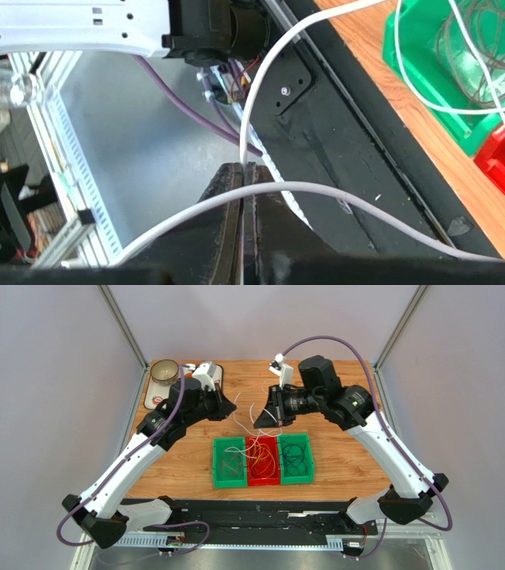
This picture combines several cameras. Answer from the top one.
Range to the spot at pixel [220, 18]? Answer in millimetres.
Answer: I'd say 498 millimetres.
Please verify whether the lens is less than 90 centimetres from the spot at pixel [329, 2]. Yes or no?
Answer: Yes.
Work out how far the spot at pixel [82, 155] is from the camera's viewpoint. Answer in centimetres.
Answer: 89.1 centimetres from the camera.
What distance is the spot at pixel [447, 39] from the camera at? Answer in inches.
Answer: 18.0 inches.
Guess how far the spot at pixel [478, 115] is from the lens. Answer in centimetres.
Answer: About 42.1 centimetres.
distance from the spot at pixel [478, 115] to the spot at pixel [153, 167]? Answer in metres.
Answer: Just about 0.480 metres.
